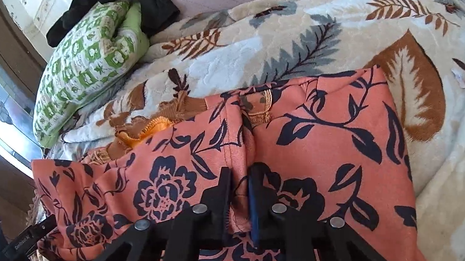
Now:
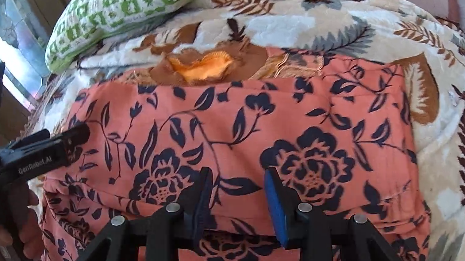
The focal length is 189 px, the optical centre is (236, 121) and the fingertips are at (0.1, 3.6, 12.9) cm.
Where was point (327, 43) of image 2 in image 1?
[280, 65]
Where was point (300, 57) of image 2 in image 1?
[244, 98]
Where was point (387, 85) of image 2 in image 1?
[361, 107]
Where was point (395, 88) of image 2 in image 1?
[375, 108]
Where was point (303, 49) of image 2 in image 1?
[247, 87]
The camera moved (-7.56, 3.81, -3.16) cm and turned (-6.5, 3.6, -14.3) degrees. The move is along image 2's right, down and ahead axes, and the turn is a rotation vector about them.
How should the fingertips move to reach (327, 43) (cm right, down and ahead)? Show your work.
In image 1: (280, 65)
Lens distortion: too large to triangulate
Depth ≈ 23.2 cm
Right of the camera ≈ 12.9 cm
Down from the camera ≈ -11.3 cm
Offset = (right, down, depth) - fingertips = (12.9, -11.3, 23.2) - (0.1, 3.6, 12.9) = (12.8, -14.9, 10.3) cm
Between the fingers? no
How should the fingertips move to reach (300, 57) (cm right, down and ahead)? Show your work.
In image 1: (244, 98)
Lens distortion: too large to triangulate
Depth ≈ 21.6 cm
Right of the camera ≈ 7.9 cm
Down from the camera ≈ -8.1 cm
Offset = (right, down, depth) - fingertips = (7.9, -8.1, 21.6) - (0.1, 3.6, 12.9) = (7.8, -11.7, 8.7) cm
Between the fingers? no
